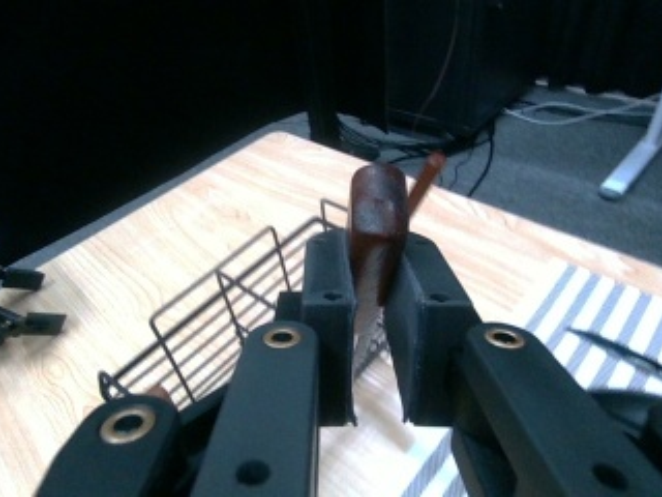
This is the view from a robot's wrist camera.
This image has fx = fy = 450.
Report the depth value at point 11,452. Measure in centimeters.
38.8 centimeters
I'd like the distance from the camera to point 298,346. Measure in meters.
0.068 meters
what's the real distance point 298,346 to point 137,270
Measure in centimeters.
53.8 centimeters
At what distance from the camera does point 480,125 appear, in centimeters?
178.2 centimeters
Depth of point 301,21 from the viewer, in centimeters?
151.6 centimeters
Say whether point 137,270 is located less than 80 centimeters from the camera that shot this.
Yes
